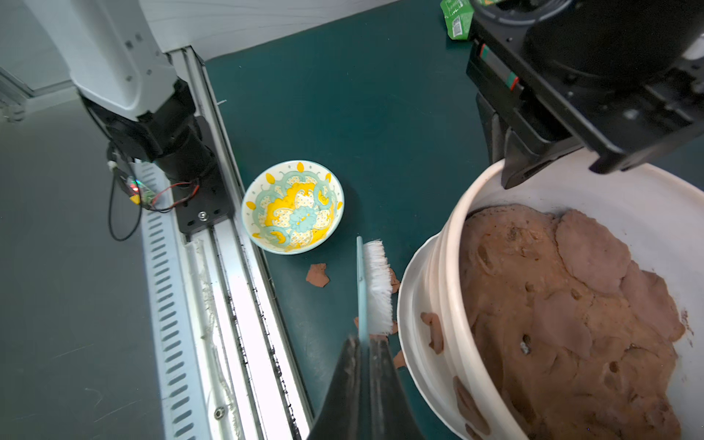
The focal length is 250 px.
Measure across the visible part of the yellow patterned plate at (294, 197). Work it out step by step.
Actual size ~ 12.8 cm
Edges: (244, 226), (341, 187)
Size in the image = sqrt((341 - 244)**2 + (226 - 187)**2) = 105 px
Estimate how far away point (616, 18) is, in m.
0.094
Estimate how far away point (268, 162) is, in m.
0.407
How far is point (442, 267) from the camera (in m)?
0.153
